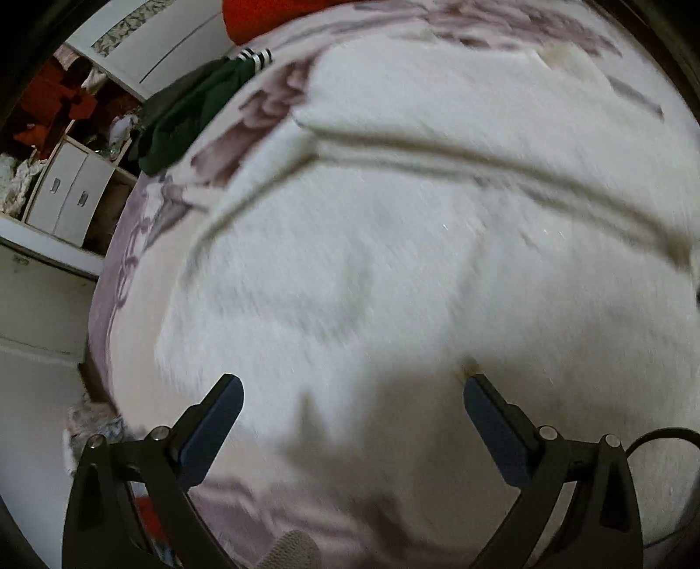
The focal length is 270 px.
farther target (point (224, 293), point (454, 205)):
point (224, 293)
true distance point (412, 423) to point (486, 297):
0.08 metres
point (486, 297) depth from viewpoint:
0.14 metres
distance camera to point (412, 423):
0.14 metres
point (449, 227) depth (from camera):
0.16 metres
